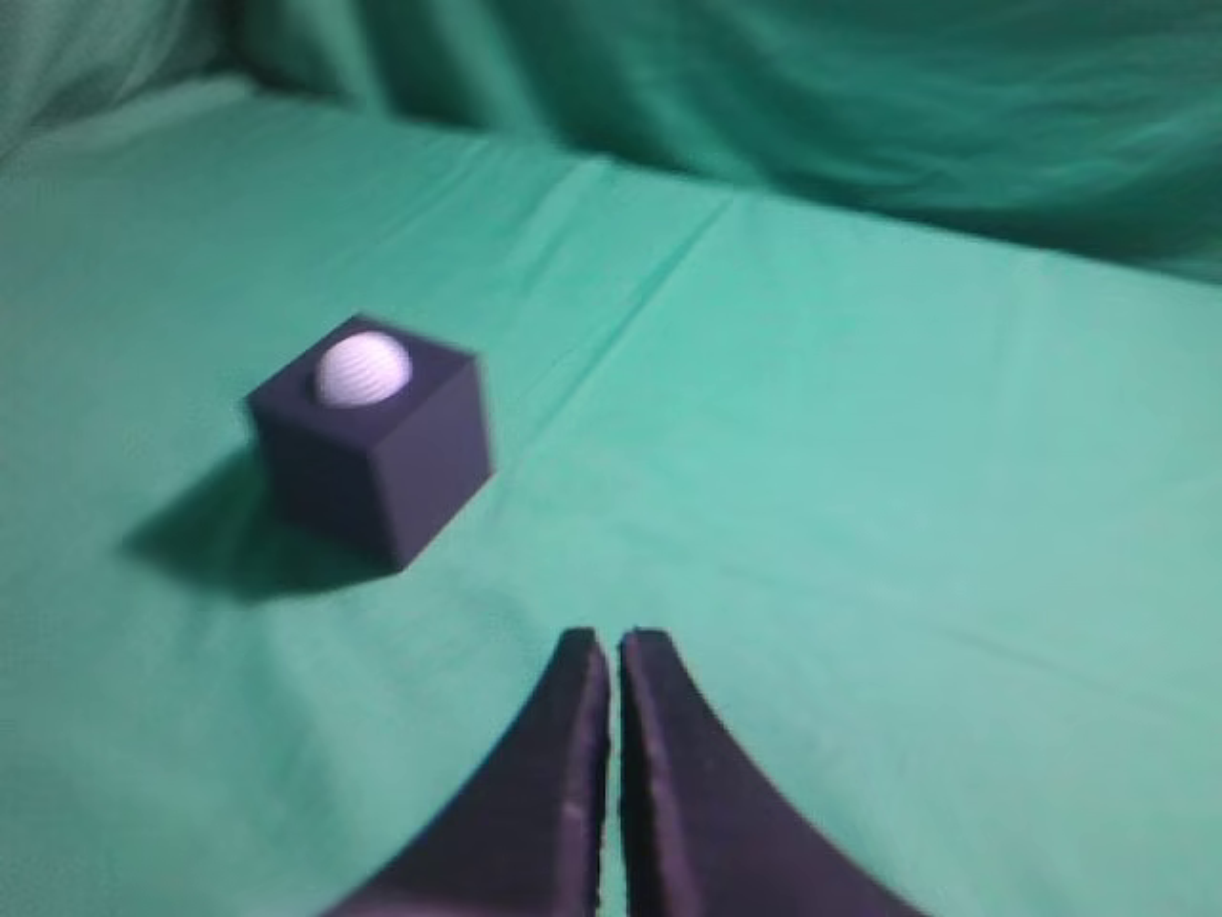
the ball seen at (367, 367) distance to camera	0.443 m
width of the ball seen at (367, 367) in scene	0.043 m
